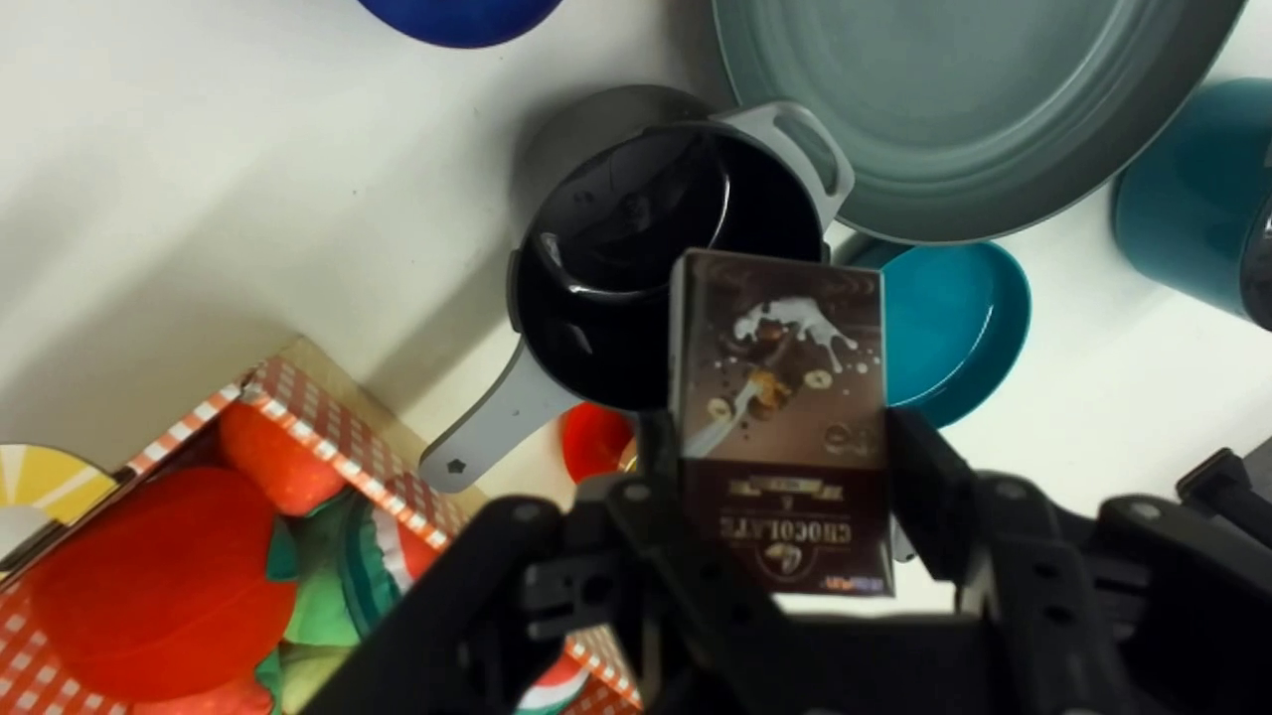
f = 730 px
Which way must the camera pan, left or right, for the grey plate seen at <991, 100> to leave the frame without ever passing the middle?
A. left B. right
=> A. left
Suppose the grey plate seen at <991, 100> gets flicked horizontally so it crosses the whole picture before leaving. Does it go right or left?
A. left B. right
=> A. left
